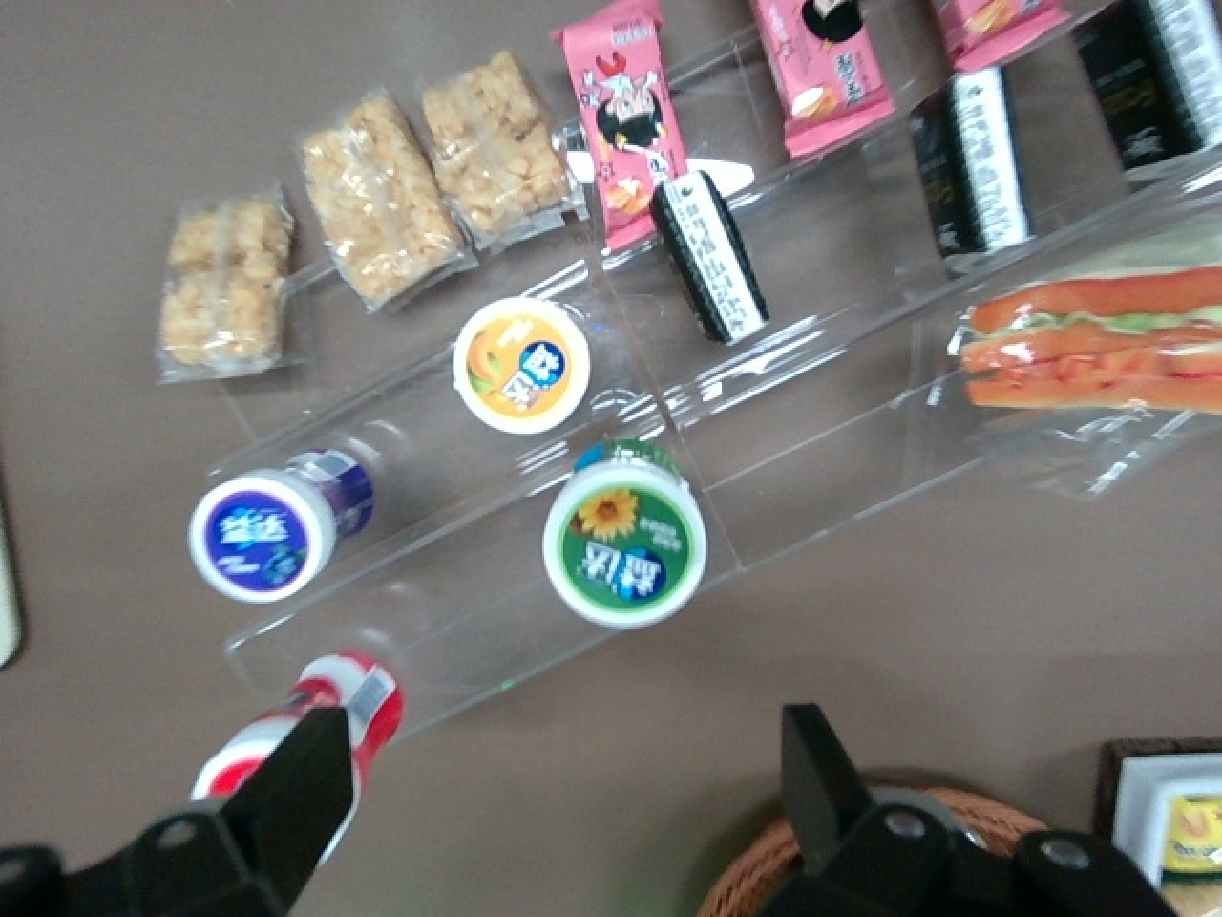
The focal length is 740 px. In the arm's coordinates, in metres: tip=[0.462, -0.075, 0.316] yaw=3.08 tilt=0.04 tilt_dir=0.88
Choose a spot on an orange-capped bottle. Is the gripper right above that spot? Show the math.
Orange-capped bottle: at (520, 363)
Spot straight below the gripper: (597, 576)
Error right in the image ≈ -0.032 m
Error up in the image ≈ 0.069 m
Image right, in the arm's axes = (cos(yaw), sin(yaw)) = (cos(3.08), sin(3.08)) = (-0.998, 0.062)
Image up, in the arm's axes = (-sin(yaw), cos(yaw)) = (-0.062, -0.998)
Move = error right × image right + error up × image up = -0.032 × (-0.998, 0.062) + 0.069 × (-0.062, -0.998) = (0.028, -0.071) m
Goal = tip + move = (0.462, -0.075) + (0.028, -0.071) = (0.490, -0.146) m
Distance to move = √(0.028² + (-0.071)²) = 0.076 m
Lined up (within 0.02 m)? 0.076 ≥ 0.02, so no
